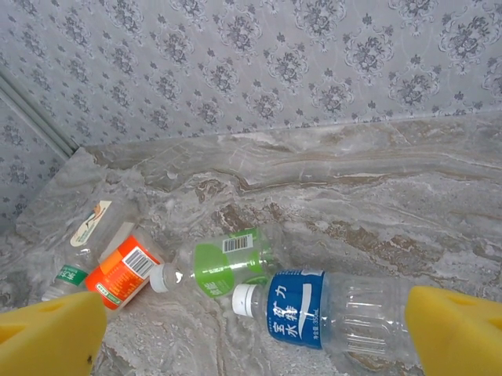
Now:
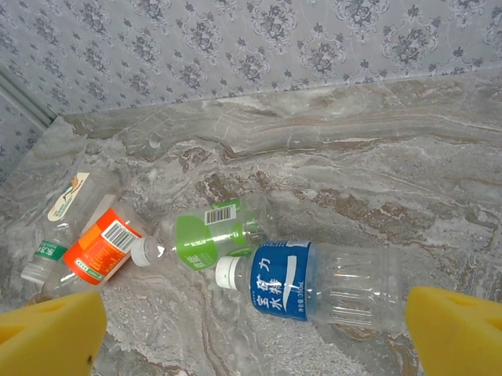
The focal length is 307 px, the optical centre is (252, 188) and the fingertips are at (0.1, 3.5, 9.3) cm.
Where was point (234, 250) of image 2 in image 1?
[250, 278]
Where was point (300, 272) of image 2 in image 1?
[315, 299]
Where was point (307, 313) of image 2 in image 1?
[322, 341]
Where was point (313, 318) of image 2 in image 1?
[327, 346]
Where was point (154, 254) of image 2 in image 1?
[172, 281]
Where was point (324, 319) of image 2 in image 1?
[339, 347]
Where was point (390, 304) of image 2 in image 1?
[403, 333]
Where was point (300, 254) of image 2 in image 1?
[314, 283]
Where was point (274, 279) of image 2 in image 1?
[290, 306]
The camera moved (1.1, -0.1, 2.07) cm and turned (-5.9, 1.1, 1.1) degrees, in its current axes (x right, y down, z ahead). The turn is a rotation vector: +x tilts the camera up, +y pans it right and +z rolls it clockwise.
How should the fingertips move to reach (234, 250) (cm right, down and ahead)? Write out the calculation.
Same point in image 1: (250, 278)
Lens distortion: small
Corrected for the turn = (250, 278) rotated by (5.9, -1.1, -1.1) degrees = (246, 245)
Parallax in x = 246 - 234 = 12 px
Pixels from centre = 246 - 252 = -6 px
Depth = (focal length · move right - pixels from centre · move ahead) / parallax = (307 · 1.1 - (-6) · 2.07) / 12 = (337.7 - (-12.42)) / 12 = 350.12 / 12 = 29.2 cm
Right of the camera = (x - centre x) · depth / focal length = (234 - 252) · 29.2 / 307 = -1.7 cm
Down from the camera = (y - centre y) · depth / focal length = (250 - 188) · 29.2 / 307 = 5.9 cm
Offset = (right, down, depth) - fingertips = (-1.7, 5.9, 29.2) - (0.1, 3.5, 9.3) = (-1.8, 2.4, 19.9) cm
Between the fingers? no
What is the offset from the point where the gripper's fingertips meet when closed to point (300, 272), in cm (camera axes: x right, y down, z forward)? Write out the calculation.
Same point in image 1: (315, 299)
Lens distortion: small
Corrected for the turn = (315, 299) rotated by (5.9, -1.1, -1.1) degrees = (309, 263)
Parallax in x = 309 - 300 = 9 px, too small to triangulate
Estimated depth ≈ 24.2 cm
Right of the camera = (x - centre x) · depth / focal length = (300 - 252) · 24.2 / 307 = 3.8 cm
Down from the camera = (y - centre y) · depth / focal length = (272 - 188) · 24.2 / 307 = 6.6 cm
Offset = (right, down, depth) - fingertips = (3.8, 6.6, 24.2) - (0.1, 3.5, 9.3) = (3.7, 3.1, 14.9) cm
Between the fingers? no
